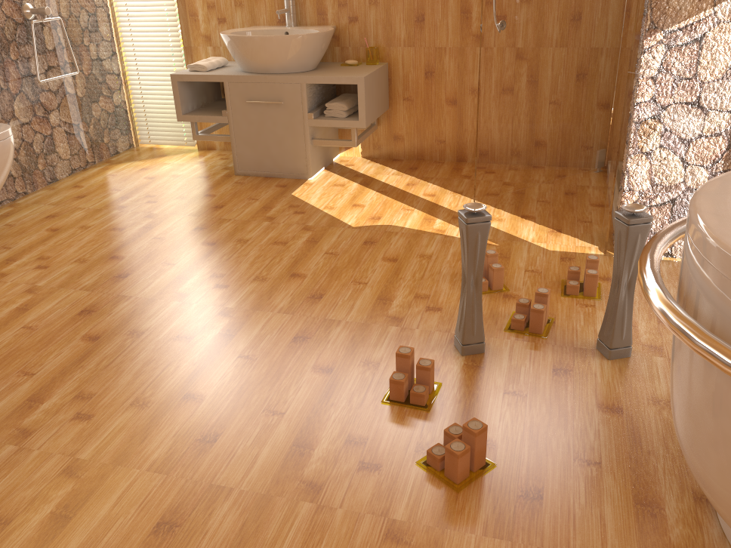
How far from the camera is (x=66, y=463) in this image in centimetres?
170

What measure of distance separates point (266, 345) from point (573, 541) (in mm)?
1135

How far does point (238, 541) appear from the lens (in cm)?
145

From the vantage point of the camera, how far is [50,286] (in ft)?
8.67

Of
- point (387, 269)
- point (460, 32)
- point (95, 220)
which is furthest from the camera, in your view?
point (460, 32)

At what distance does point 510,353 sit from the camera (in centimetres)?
210

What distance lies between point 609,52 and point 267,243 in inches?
79.9

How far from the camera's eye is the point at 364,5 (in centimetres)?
379

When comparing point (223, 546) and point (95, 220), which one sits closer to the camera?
point (223, 546)

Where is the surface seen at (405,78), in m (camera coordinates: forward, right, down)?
(3.90, 0.23, -1.14)

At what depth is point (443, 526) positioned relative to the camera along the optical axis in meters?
1.47

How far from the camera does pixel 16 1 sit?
348cm

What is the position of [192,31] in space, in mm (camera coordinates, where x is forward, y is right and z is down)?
(4144, -1071, -1500)

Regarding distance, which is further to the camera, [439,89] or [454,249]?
[439,89]

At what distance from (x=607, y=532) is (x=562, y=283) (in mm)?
1211

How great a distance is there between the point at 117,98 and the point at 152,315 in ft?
8.12

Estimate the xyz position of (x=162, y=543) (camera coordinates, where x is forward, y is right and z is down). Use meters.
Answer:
(1.46, -0.44, 0.59)

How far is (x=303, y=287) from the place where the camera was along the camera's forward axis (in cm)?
256

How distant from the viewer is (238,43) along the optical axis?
3572 mm

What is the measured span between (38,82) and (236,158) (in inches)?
44.7

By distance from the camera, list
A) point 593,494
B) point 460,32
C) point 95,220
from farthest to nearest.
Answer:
point 460,32 > point 95,220 > point 593,494

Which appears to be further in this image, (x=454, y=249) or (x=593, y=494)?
(x=454, y=249)

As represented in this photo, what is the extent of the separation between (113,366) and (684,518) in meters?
1.64
